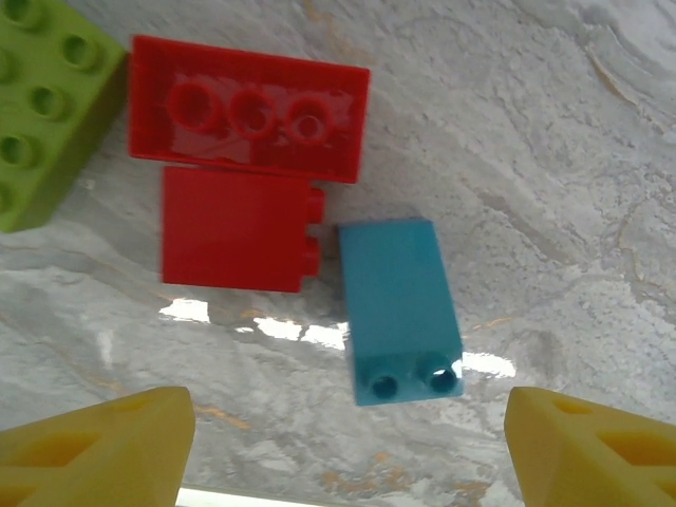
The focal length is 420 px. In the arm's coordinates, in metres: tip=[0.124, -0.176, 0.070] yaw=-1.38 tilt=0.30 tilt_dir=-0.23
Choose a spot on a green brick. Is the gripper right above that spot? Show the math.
Green brick: pixel (61, 68)
Spot straight below the gripper: (328, 322)
Gap right in the picture ≈ -0.073 m
Gap up in the picture ≈ 0.081 m
Picture right, in the arm's axes = (cos(yaw), sin(yaw)) = (cos(-1.38), sin(-1.38)) = (0.190, -0.982)
Picture up, in the arm's axes = (-sin(yaw), cos(yaw)) = (0.982, 0.190)
Move = gap right * picture right + gap up * picture up = -0.073 * (0.190, -0.982) + 0.081 * (0.982, 0.190) = (0.066, 0.087) m
Target = tip + move = (0.124, -0.176) + (0.066, 0.087) = (0.190, -0.089) m
Length of the move = sqrt(0.066^2 + 0.087^2) = 0.109 m
Lined up (within 0.02 m)? 0.109 >= 0.02, so no
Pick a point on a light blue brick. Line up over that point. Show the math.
Light blue brick: pixel (405, 349)
Spot straight below the gripper: (328, 322)
Gap right in the picture ≈ 0.018 m
Gap up in the picture ≈ 0.005 m, ignoring height (the point only appears below the landing spot because of the viewpoint)
Picture right, in the arm's axes = (cos(yaw), sin(yaw)) = (cos(-1.38), sin(-1.38)) = (0.190, -0.982)
Picture up, in the arm's axes = (-sin(yaw), cos(yaw)) = (0.982, 0.190)
Move = gap right * picture right + gap up * picture up = 0.018 * (0.190, -0.982) + 0.005 * (0.982, 0.190) = (0.008, -0.017) m
Target = tip + move = (0.124, -0.176) + (0.008, -0.017) = (0.132, -0.193) m
Length of the move = sqrt(0.008^2 + (-0.017)^2) = 0.019 m
Already lined up (within 0.02 m)? 0.019 < 0.02, so yes
